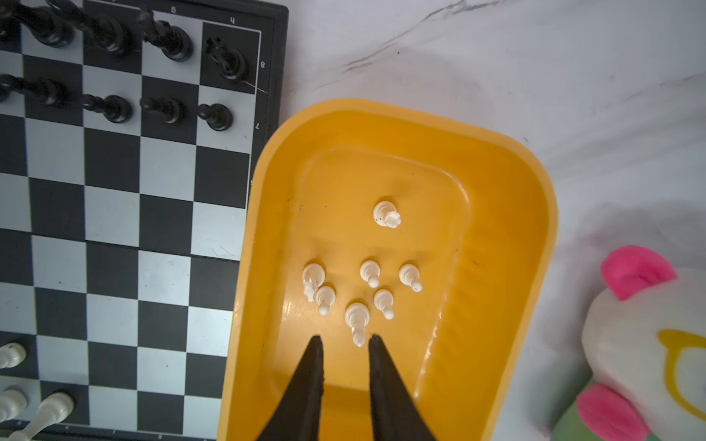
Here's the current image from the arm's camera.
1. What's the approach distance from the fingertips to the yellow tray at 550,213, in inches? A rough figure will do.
I'd say 2 inches.
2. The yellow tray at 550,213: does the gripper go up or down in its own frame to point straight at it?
Go up.
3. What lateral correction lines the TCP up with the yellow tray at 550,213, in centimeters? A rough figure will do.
Estimate: 11 centimeters to the right.
